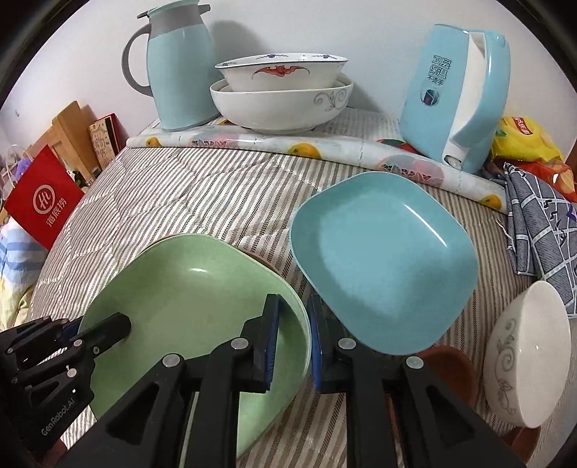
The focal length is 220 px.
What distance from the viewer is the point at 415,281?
6.19 inches

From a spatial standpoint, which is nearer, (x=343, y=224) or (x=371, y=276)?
(x=371, y=276)

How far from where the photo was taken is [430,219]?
0.577ft

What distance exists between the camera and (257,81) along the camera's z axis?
192 mm

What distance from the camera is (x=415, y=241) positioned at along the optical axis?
6.88 inches

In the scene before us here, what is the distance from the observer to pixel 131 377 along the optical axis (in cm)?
10.7

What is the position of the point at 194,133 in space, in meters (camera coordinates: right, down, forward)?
(-0.136, -0.155, 0.258)

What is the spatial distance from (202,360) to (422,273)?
16.8 cm

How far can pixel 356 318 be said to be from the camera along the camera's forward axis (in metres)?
0.142

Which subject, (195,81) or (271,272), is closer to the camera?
(271,272)

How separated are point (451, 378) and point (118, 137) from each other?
895mm

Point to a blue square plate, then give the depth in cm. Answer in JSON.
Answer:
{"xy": [382, 259], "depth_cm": 16.9}

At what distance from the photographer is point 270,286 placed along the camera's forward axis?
0.124 meters

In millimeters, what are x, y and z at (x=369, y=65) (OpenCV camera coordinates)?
(129, -302, 265)

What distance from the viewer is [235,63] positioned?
0.248 metres

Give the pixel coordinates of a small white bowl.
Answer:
(530, 360)

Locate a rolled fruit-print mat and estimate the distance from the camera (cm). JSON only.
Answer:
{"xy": [289, 148], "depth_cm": 23.5}

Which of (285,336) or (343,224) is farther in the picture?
(343,224)

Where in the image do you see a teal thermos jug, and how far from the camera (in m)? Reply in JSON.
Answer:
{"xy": [179, 72], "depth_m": 0.224}

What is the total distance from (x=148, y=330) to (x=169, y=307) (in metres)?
0.025

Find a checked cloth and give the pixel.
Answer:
[545, 234]

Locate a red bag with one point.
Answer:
(43, 202)

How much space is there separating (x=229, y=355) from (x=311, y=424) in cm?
9.6
